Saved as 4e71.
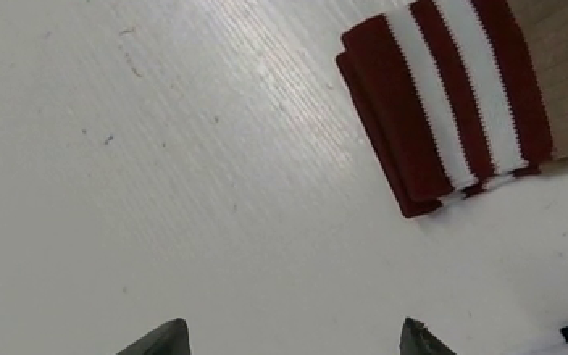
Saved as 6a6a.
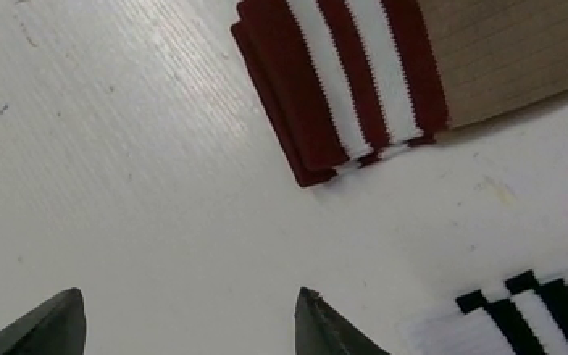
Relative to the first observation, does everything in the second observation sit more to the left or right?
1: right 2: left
2

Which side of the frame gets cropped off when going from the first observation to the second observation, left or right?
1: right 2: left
2

